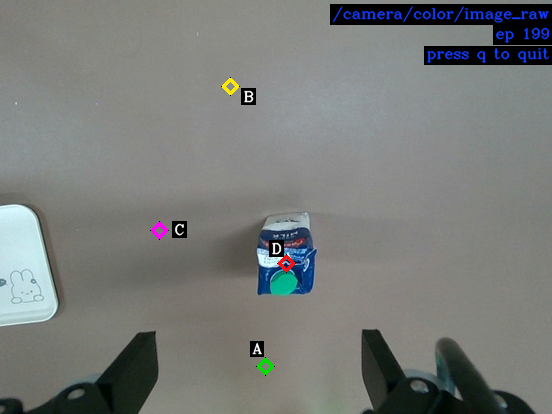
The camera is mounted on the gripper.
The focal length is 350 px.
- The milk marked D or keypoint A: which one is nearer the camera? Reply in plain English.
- It's the milk marked D.
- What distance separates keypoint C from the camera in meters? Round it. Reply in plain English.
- Maybe 0.62 m.
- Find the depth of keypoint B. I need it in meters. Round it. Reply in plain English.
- Around 0.58 m.
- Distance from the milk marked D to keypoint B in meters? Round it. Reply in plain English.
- That's roughly 0.32 m.
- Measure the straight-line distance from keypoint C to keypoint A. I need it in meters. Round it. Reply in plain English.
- Just about 0.33 m.
